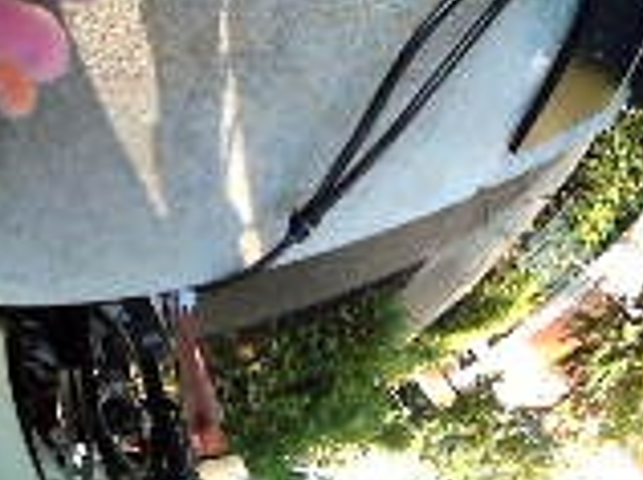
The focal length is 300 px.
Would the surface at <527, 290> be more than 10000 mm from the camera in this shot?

No.

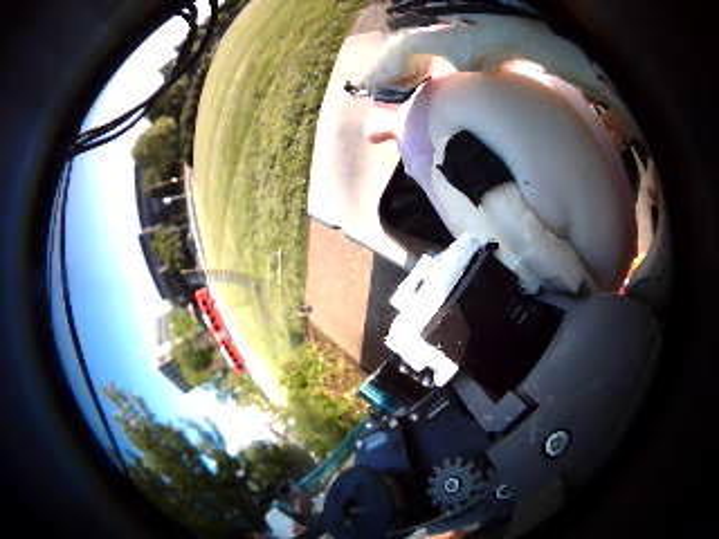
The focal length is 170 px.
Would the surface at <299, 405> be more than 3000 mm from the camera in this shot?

No.

